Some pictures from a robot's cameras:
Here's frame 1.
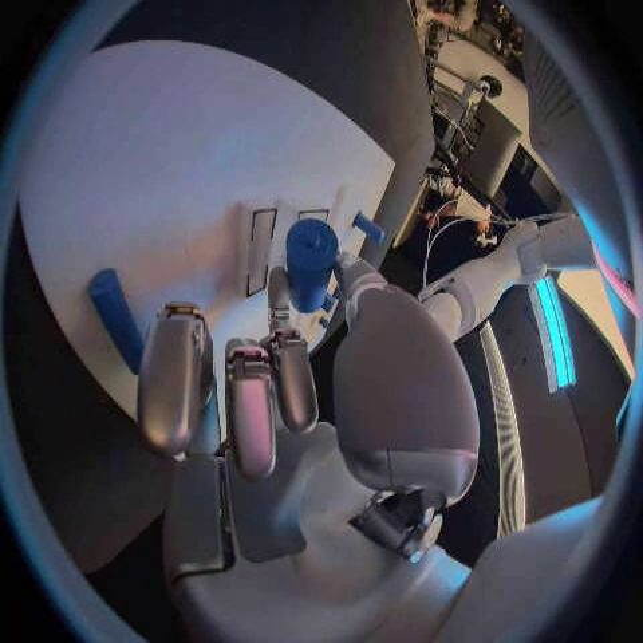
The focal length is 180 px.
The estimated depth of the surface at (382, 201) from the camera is 30.4 cm.
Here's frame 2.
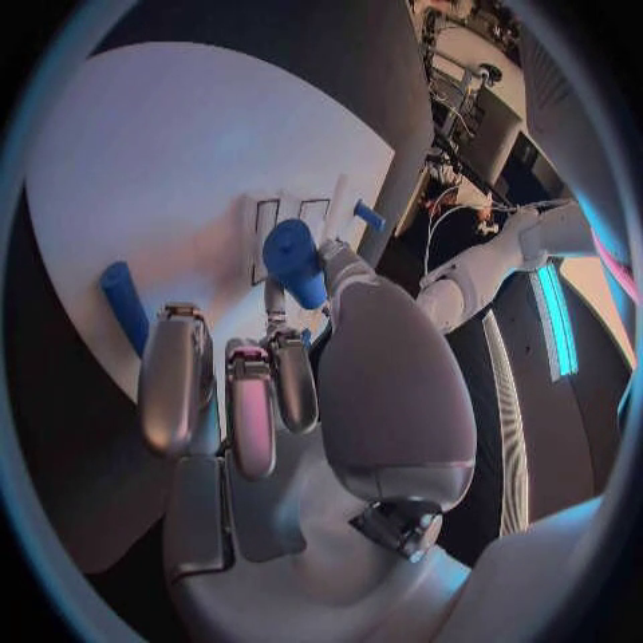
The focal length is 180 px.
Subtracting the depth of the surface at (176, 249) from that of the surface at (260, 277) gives 6.0 cm.
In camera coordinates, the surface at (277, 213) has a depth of 11.4 cm.
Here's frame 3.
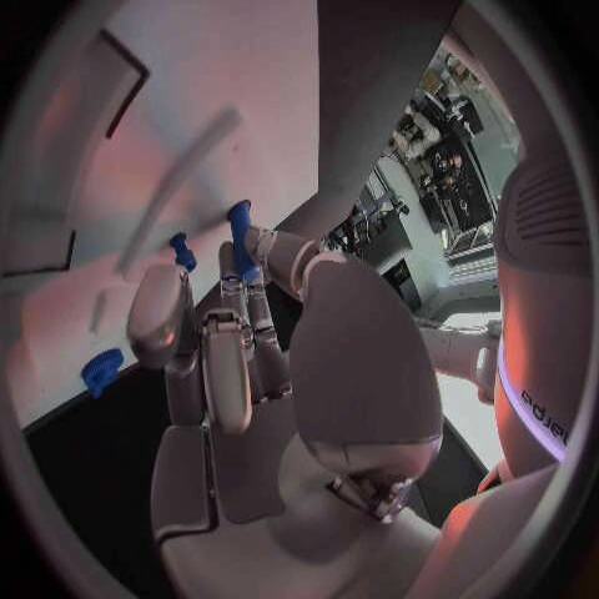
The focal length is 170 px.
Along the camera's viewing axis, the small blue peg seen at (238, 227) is 11.9 cm out.
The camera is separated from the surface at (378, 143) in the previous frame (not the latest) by 19.4 cm.
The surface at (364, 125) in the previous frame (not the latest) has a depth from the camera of 14.8 cm.
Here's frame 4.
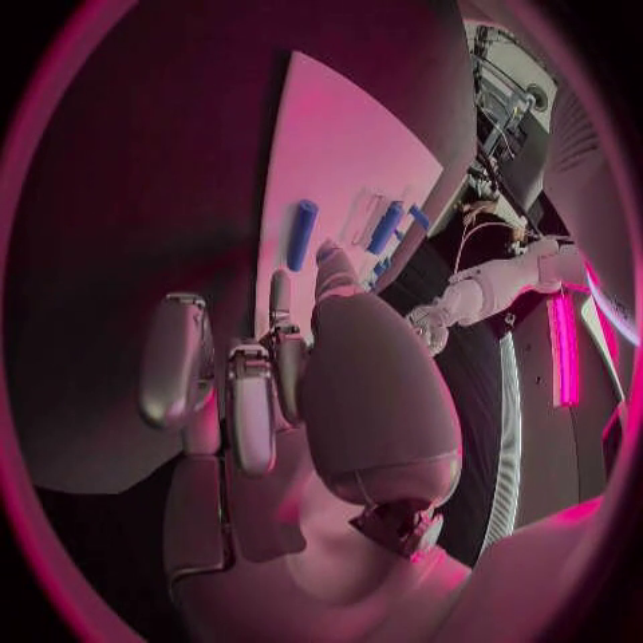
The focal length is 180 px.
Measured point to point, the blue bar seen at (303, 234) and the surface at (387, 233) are 13.2 cm apart.
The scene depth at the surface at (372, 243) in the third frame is 140.1 cm.
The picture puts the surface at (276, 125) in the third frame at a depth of 8.4 cm.
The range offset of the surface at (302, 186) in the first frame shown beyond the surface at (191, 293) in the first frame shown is 3.1 cm.
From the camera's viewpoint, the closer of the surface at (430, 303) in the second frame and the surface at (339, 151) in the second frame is the surface at (339, 151) in the second frame.
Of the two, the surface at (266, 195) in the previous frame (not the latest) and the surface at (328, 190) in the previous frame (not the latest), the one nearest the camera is the surface at (266, 195) in the previous frame (not the latest).
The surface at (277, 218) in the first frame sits 11.1 cm from the camera.
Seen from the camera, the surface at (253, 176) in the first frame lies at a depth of 9.3 cm.
